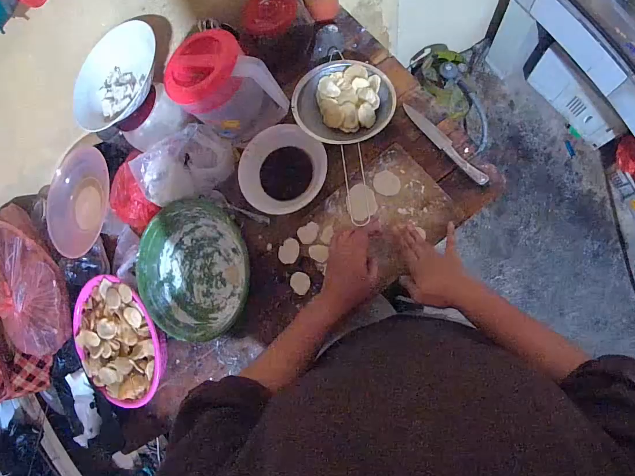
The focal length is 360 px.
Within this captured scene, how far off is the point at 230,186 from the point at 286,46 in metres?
0.285

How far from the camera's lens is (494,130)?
52.85 inches

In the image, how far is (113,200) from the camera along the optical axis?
0.625 metres

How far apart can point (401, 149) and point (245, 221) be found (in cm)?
31.0

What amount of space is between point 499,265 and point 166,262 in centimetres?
120.0

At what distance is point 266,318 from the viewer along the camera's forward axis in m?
0.631

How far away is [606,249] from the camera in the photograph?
3.891ft

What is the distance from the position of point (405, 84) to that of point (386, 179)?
0.670ft

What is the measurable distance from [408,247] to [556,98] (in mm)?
1289

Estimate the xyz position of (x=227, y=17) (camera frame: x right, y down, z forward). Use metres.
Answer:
(-0.193, -0.402, 0.572)

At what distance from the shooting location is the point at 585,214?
1222 millimetres

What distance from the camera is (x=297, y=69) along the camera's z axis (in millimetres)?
626

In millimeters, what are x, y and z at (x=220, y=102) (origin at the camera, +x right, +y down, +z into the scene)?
(-159, -202, 514)

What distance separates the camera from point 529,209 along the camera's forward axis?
1.278 metres

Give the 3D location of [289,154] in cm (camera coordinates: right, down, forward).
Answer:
(-5.2, -14.5, 61.8)

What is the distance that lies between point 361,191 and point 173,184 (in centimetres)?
34.4

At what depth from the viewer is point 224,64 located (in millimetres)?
465

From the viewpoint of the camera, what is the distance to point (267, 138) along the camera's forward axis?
611 millimetres
